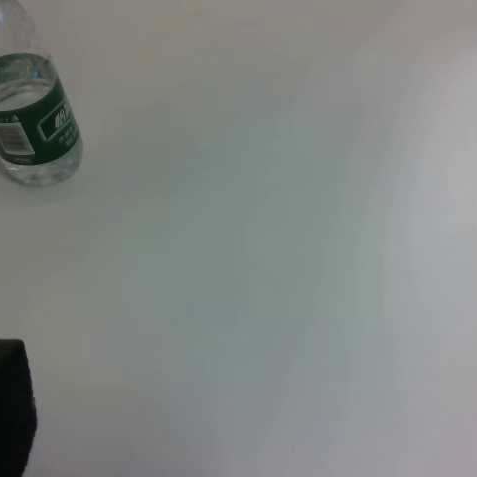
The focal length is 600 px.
Which gripper-frame move puts the fingers right at the bottle? Roughly is fine. Don't use digits. Six inches to the left, one inch up, eleven inches forward
